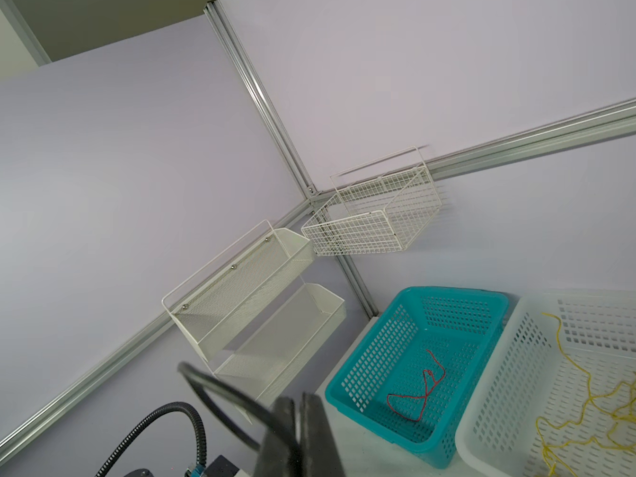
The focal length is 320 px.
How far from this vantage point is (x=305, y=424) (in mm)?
80

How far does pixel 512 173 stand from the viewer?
55.2cm

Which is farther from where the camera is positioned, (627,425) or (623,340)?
(623,340)

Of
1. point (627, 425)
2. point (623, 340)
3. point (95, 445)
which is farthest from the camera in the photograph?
point (95, 445)

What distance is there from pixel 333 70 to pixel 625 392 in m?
0.709

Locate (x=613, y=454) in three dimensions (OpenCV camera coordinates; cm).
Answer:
(39.9, 27.4, 47.2)

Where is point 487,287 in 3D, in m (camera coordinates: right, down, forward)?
(0.360, 0.097, 0.719)

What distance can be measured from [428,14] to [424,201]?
1.022 ft

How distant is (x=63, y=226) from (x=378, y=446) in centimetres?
73.9

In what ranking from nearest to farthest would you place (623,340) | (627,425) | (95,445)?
(627,425)
(623,340)
(95,445)

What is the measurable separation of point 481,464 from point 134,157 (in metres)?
0.789

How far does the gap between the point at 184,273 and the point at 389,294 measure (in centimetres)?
58.2

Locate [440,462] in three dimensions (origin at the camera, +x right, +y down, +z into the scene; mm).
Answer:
(198, 344, 550)

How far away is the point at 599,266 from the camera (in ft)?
1.804

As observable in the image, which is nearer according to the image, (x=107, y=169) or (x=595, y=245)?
(x=595, y=245)

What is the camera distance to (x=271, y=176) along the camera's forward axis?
86.7 cm

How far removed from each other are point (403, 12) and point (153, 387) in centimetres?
82.3

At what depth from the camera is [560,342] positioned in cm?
62.8

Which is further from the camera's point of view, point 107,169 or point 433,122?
point 107,169

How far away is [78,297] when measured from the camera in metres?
0.597

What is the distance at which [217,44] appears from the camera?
0.784m

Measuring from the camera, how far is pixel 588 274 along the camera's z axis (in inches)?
22.39

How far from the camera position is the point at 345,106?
693mm
